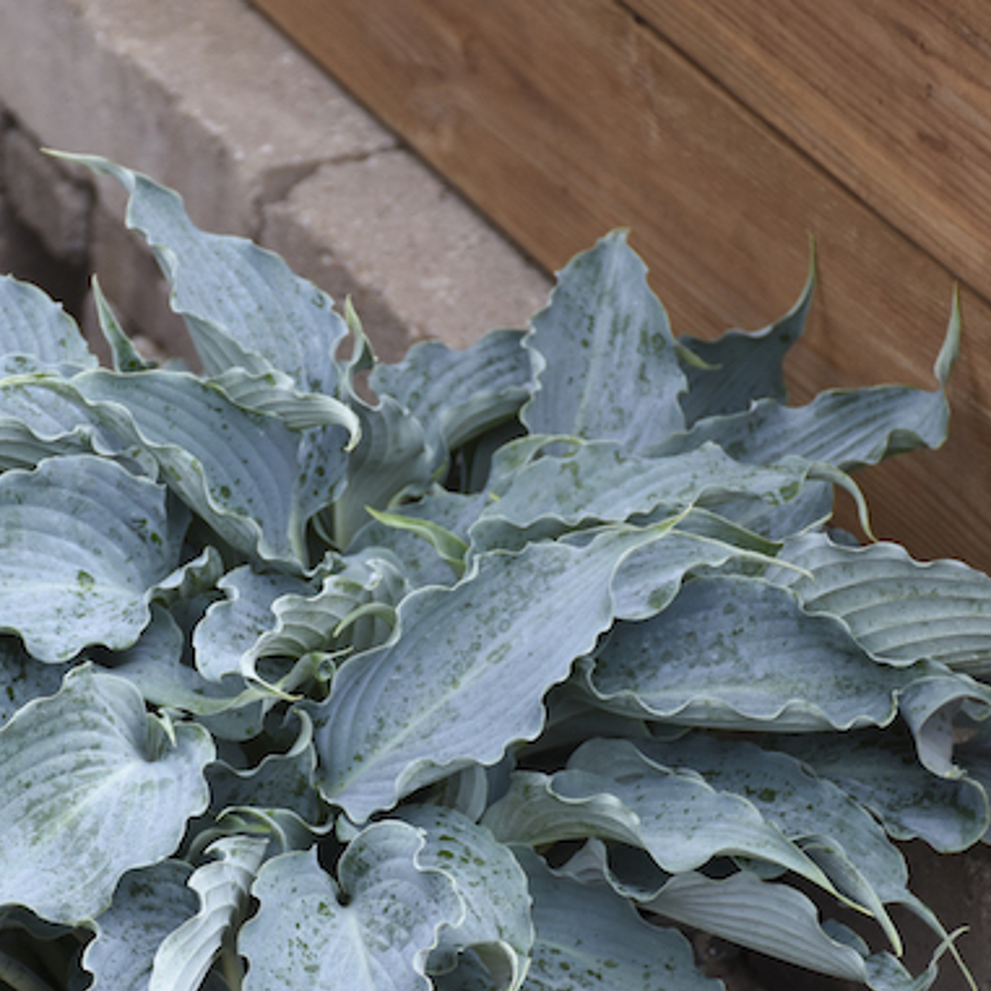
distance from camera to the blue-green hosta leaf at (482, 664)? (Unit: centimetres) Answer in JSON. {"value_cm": 124.4}
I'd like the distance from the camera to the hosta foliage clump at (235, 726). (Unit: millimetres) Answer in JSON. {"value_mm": 1286}
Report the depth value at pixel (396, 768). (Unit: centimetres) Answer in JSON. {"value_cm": 124.8}
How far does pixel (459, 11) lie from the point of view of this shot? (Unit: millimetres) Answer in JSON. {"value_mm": 1778}
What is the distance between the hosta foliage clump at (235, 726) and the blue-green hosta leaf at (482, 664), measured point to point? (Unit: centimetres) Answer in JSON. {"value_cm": 11.1}
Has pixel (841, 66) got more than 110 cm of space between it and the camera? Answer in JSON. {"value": true}
